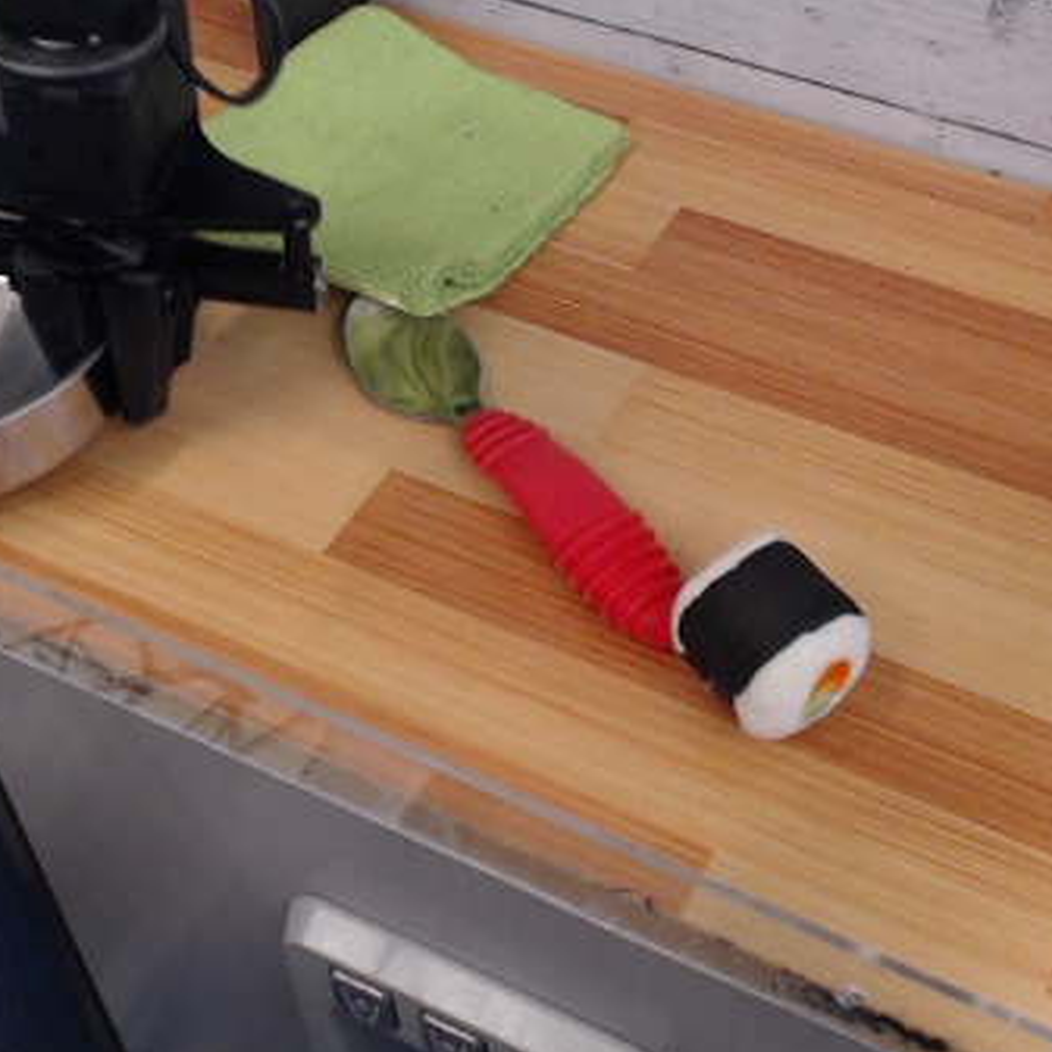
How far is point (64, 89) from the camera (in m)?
0.409
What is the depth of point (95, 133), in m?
0.417
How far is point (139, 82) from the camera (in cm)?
41.9
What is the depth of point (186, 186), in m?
0.442
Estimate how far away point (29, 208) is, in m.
0.434
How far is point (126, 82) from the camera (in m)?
0.411
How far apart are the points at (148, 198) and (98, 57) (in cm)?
4.5
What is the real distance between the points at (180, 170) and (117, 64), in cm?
4.8
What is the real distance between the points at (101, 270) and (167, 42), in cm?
5.8
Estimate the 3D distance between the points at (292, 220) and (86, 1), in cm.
6.9
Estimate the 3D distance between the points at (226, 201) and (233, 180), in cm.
0.8
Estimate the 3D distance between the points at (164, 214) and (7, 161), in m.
0.043
